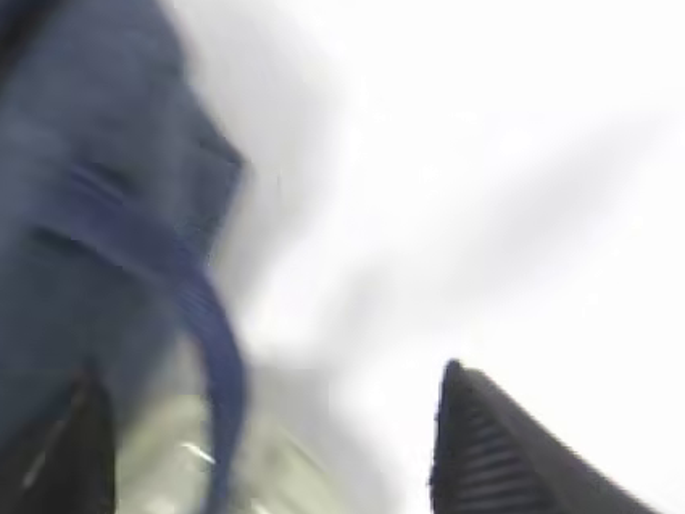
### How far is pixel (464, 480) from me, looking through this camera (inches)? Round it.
Roughly 4 in.

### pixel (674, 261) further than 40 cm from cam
No.

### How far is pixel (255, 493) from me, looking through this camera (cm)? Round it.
Looks like 28 cm.

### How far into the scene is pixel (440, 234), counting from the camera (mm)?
It's 352 mm away.

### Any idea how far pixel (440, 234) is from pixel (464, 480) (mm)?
approx 250 mm

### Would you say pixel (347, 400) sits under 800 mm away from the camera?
Yes.

